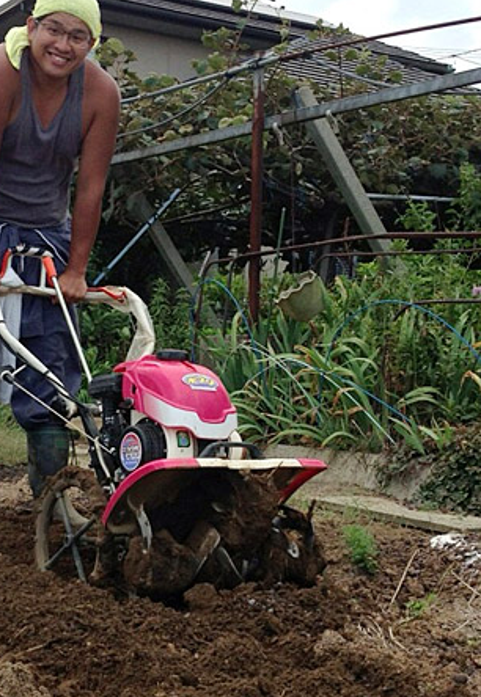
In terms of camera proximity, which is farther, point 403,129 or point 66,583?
point 403,129

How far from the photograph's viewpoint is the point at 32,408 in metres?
4.36

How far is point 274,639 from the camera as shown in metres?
3.14

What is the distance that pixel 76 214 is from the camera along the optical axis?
450cm

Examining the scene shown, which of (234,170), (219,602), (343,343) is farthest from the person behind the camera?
(234,170)

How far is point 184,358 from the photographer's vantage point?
3.71 m

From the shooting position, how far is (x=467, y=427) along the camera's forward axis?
557 cm

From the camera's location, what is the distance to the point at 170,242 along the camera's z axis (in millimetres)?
9607

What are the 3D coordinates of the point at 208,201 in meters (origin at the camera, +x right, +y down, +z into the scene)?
(-0.26, -1.17, 9.90)

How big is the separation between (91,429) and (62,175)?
122 cm

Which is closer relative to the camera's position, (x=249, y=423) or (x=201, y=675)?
(x=201, y=675)

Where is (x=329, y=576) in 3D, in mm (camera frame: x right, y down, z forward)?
(292, 749, 3993)

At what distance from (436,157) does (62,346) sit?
6.14m

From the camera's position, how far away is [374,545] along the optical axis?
13.6ft

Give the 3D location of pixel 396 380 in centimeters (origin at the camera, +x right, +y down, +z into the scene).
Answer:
(77, 16, 606)

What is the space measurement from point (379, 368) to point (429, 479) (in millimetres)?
853

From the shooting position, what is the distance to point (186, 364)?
366cm

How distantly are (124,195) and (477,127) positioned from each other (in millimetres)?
2934

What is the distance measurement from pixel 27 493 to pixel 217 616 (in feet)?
8.20

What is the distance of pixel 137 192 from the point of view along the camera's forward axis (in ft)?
30.7

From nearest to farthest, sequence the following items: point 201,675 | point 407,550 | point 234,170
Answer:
1. point 201,675
2. point 407,550
3. point 234,170

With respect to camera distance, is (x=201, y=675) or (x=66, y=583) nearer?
(x=201, y=675)

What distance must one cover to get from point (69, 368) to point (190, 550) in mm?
1332
